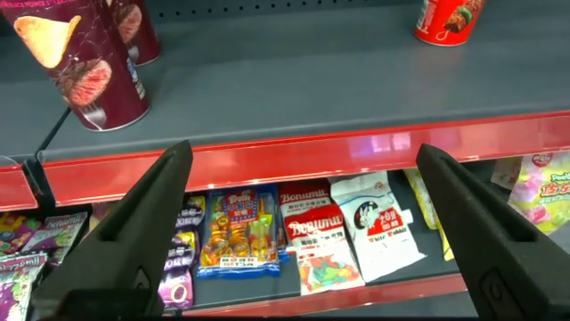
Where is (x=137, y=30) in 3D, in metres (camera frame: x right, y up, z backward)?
(-0.171, 0.157, -0.336)

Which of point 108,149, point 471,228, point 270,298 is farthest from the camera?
point 270,298

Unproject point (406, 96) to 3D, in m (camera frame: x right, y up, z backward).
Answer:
(0.122, 0.070, -0.295)

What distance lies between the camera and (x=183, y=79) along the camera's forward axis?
0.334 meters

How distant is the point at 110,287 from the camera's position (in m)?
0.066

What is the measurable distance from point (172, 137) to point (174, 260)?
424 mm

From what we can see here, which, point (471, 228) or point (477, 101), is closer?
point (471, 228)

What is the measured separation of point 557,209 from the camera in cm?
59.9

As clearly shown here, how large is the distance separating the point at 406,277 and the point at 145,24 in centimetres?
61.7

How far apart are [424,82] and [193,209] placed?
54.8 cm

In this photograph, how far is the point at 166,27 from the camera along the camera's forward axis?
1.464 feet

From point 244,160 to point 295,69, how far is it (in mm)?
143

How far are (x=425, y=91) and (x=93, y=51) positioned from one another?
0.997 feet

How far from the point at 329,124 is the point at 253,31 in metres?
0.241

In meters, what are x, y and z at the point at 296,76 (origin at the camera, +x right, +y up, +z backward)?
(0.012, 0.102, -0.331)

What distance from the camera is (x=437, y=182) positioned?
112 mm

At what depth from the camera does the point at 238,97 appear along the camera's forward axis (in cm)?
30.4

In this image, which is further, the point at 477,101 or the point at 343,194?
the point at 343,194

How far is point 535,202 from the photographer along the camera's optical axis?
58.9 centimetres

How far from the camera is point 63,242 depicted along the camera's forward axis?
25.00 inches

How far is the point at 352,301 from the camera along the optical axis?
58.4cm

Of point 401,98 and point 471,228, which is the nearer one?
point 471,228

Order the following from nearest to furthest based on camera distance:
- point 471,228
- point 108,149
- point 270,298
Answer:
point 471,228
point 108,149
point 270,298
